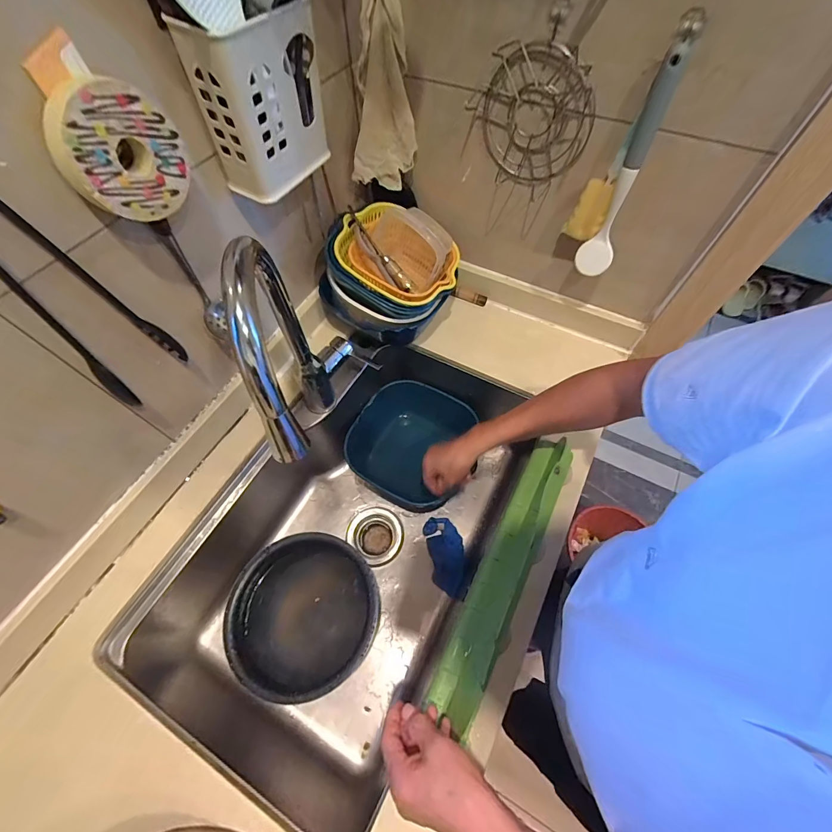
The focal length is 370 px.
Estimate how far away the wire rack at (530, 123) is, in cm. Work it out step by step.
Opposite edges: (532, 40), (532, 189)
Actual size ≈ 20.9 cm
Apparent size = 189 − 40 = 149 px
Distance from the camera = focal length × actual size ÷ apparent size = 370 × 20.9 ÷ 149 = 51.9 cm
